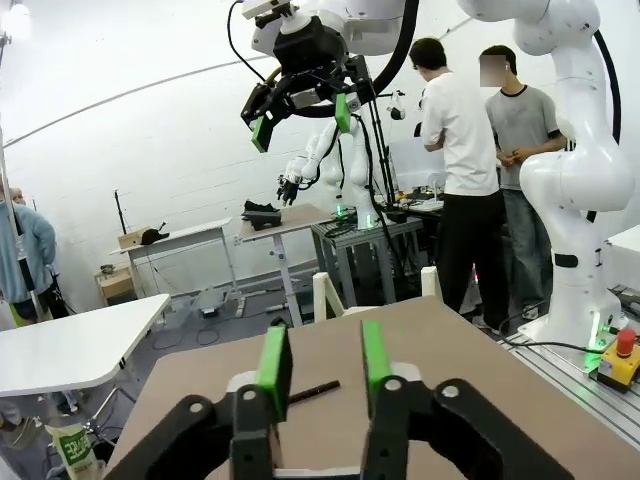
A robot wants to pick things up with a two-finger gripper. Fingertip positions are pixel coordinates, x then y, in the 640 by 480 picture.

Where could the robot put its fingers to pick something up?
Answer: [[348, 394], [411, 383]]

